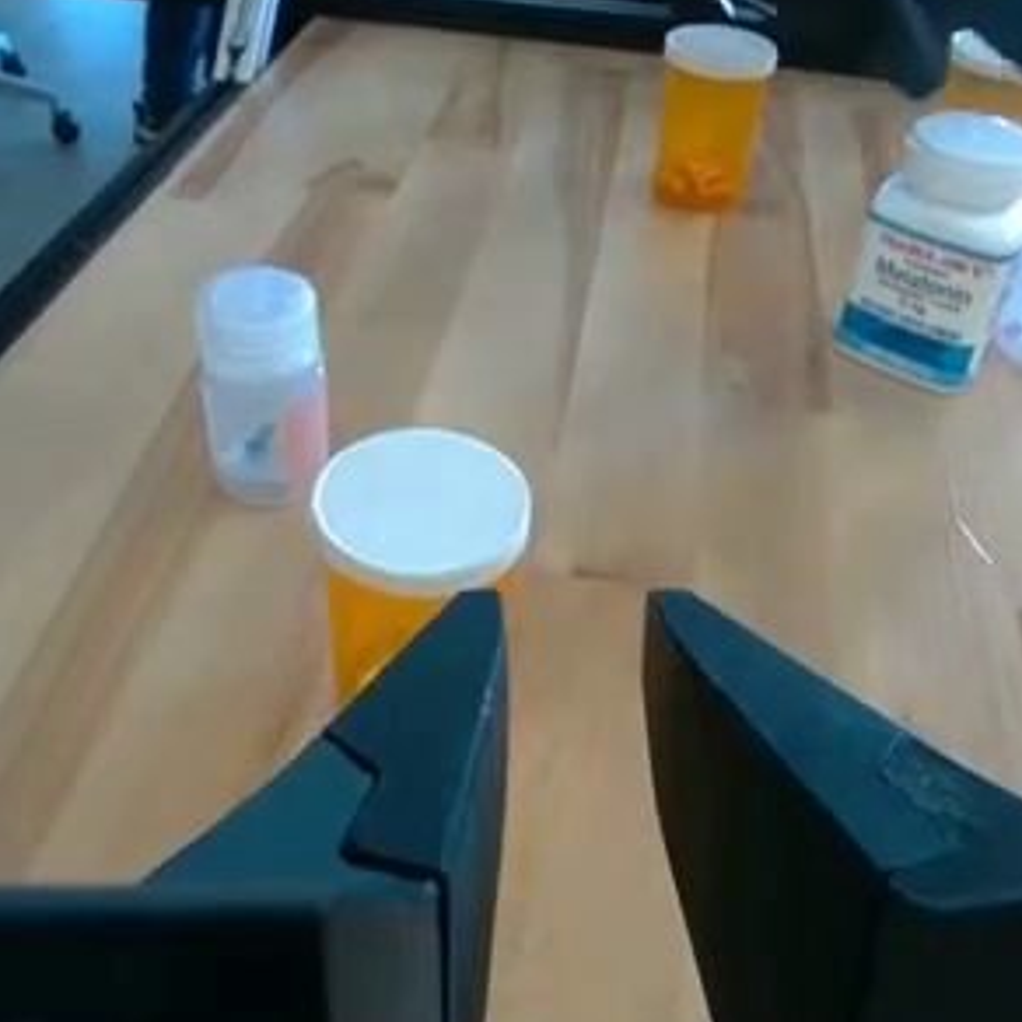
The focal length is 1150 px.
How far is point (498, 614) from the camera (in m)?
0.100
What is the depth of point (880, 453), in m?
0.362
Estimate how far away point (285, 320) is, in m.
0.300
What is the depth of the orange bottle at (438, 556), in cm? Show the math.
Physical size ~ 3.8 cm
Edge pixels: (331, 571), (526, 545)
Size in the image = sqrt((526 - 331)**2 + (571 - 545)**2) = 197 px
Depth = focal length * physical size / size in the image = 1150 * 3.8 / 197 = 22.2 cm
